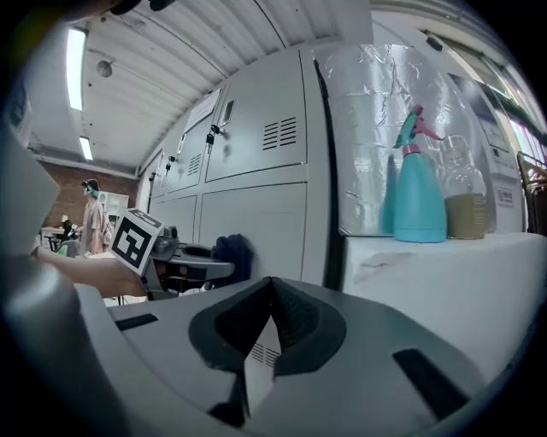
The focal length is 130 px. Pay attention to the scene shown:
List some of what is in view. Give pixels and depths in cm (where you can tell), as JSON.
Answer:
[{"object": "cloth", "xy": [231, 253], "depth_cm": 20.4}, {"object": "jar", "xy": [469, 205]}, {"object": "teal spray bottle", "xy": [419, 190]}]

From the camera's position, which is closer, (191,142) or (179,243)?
(179,243)

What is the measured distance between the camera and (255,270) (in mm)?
218

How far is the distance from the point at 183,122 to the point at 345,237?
850 mm

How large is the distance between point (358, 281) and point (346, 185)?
0.619 ft

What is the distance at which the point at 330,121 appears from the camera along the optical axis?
249 millimetres

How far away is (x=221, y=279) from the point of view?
7.90 inches

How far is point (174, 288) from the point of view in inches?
6.43

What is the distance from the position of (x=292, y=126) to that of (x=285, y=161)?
73 mm

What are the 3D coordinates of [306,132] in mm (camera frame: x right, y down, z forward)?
(56, -143, 194)

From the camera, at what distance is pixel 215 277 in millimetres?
183

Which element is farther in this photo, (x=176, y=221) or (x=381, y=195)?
(x=176, y=221)

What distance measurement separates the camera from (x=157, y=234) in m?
0.133

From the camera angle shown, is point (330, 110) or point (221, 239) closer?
point (221, 239)

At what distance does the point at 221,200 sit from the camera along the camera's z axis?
274 millimetres

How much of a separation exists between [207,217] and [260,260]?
0.176 meters

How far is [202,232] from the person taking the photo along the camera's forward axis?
0.983 feet

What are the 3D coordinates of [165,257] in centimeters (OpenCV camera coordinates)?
(-15.1, 5.7, 14.6)
